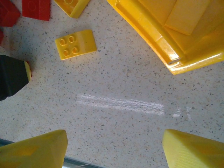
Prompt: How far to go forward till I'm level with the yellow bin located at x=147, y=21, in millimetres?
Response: 89

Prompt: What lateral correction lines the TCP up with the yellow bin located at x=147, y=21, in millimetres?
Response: right by 34

